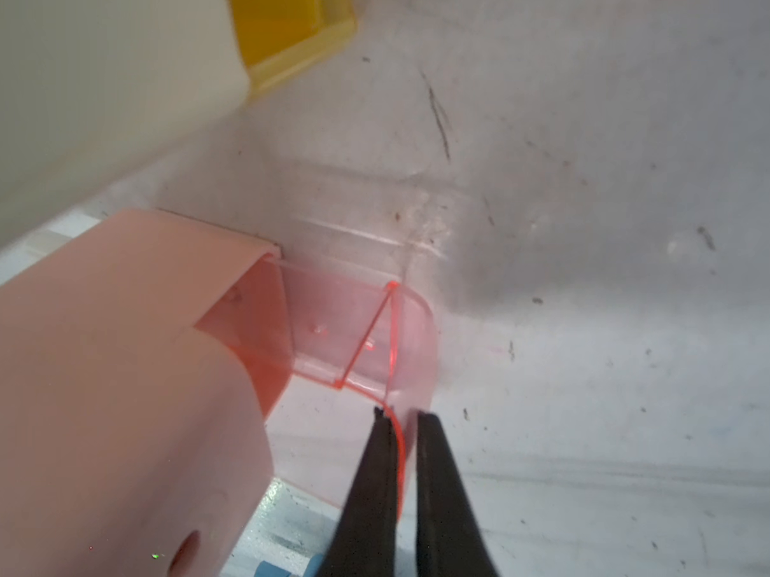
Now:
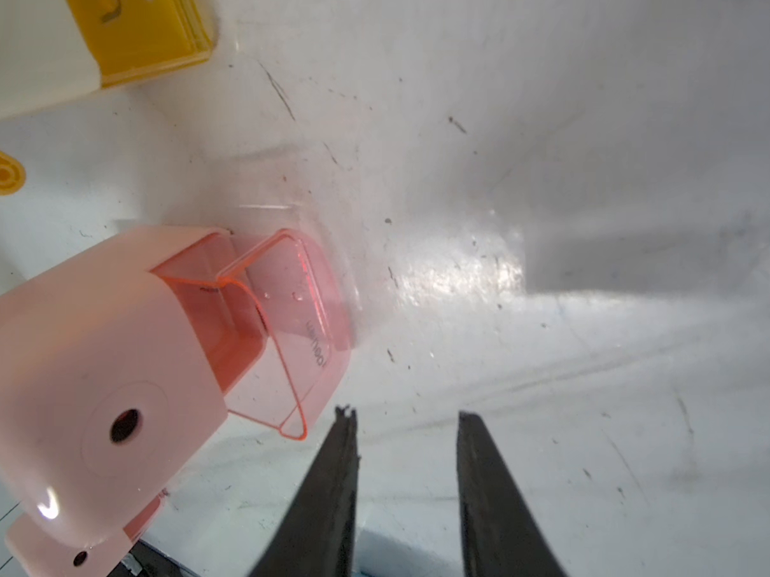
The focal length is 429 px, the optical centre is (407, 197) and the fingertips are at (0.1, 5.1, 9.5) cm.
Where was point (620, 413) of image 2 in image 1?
[726, 516]
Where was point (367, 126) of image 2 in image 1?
[567, 200]
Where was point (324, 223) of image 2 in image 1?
[437, 278]
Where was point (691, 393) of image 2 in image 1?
out of view
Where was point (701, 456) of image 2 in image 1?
out of view
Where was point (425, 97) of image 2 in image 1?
[678, 196]
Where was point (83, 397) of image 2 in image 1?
[140, 547]
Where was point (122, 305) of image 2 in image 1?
[183, 396]
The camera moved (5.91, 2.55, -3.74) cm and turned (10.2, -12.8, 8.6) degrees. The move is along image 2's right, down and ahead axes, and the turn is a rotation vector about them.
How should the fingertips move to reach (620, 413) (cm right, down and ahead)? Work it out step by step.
In image 1: (726, 516)
Lens distortion: small
Without the rotation = (726, 516) rotated by (-10.2, 12.8, -8.6) degrees = (1082, 687)
Disparity in x = 1082 - 620 = 462 px
Pixels from centre = 1082 - 407 = 675 px
Depth = (focal length * move right - pixels from centre * move ahead) / disparity = (429 * 5.91 - 675 * (-3.74)) / 462 = (2535.39 - (-2524.5)) / 462 = 5059.89 / 462 = 11.0 cm
Right of the camera: about 5.5 cm
Down from the camera: about 5.2 cm
From the fingertips = (right, down, depth) - fingertips = (5.5, 5.2, 11.0) - (0.1, 5.1, 9.5) = (5.4, 0.1, 1.5) cm
Between the fingers? no
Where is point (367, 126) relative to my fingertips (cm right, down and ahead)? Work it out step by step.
In image 1: (567, 200)
Lens distortion: small
Without the rotation = (567, 200) rotated by (-10.2, 12.8, -8.6) degrees = (696, 247)
Disparity in x = 696 - 367 = 329 px
Pixels from centre = 696 - 407 = 289 px
Depth = (focal length * move right - pixels from centre * move ahead) / disparity = (429 * 5.91 - 289 * (-3.74)) / 329 = (2535.39 - (-1080.86)) / 329 = 3616.25 / 329 = 11.0 cm
Right of the camera = (x - centre x) * depth / focal length = (367 - 407) * 11.0 / 429 = -1.0 cm
Down from the camera = (y - centre y) * depth / focal length = (126 - 197) * 11.0 / 429 = -1.8 cm
From the fingertips = (right, down, depth) - fingertips = (-1.0, -1.8, 11.0) - (0.1, 5.1, 9.5) = (-1.1, -6.9, 1.5) cm
Between the fingers? no
